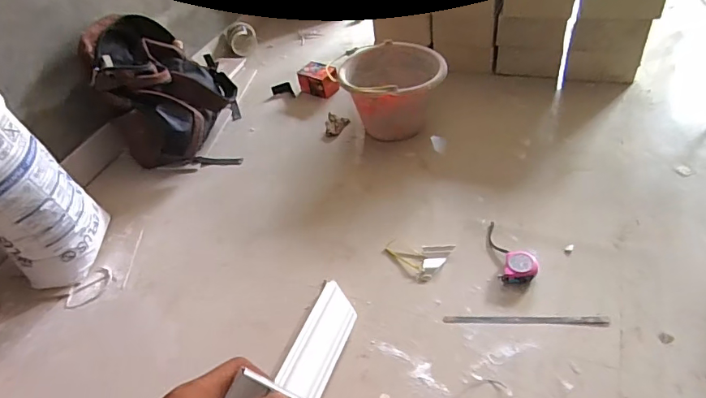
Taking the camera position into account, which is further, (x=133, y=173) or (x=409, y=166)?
(x=133, y=173)

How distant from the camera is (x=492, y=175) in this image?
1245 millimetres

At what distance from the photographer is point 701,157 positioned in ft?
3.894

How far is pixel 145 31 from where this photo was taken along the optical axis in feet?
5.220

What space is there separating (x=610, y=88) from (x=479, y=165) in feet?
2.058

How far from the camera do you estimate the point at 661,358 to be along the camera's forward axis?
2.744ft

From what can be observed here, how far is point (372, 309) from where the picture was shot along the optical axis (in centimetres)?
98.7

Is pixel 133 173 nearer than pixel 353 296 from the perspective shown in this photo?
No

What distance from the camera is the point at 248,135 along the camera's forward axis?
1576 mm

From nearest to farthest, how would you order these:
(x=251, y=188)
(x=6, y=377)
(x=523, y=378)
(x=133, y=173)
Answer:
(x=523, y=378) < (x=6, y=377) < (x=251, y=188) < (x=133, y=173)

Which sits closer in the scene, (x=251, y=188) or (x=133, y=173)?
(x=251, y=188)

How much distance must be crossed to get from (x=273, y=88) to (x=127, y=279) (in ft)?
3.019

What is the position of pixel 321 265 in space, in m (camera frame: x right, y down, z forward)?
(-0.075, 0.158, 1.106)

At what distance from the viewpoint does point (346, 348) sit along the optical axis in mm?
920

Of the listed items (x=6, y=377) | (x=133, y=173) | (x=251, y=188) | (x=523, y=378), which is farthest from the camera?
(x=133, y=173)

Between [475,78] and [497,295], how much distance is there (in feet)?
3.231

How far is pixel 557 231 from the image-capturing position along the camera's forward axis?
1089 millimetres

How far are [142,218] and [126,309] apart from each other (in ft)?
1.095

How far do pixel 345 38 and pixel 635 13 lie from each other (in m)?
1.182

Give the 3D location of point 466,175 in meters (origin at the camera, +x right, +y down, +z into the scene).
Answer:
(0.305, -0.062, 1.249)

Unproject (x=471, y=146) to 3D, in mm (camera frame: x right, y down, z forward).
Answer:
(349, -154, 1360)

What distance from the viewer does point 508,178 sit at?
1232 mm

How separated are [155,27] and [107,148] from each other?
0.459m
